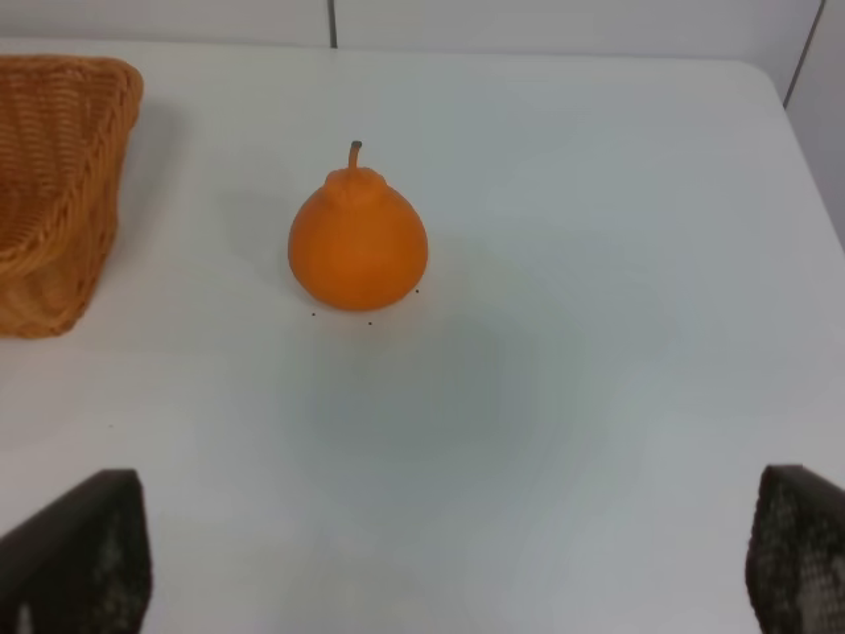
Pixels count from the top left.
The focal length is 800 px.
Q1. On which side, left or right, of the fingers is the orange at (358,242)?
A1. left

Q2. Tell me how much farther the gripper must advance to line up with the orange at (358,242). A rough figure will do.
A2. 34 centimetres

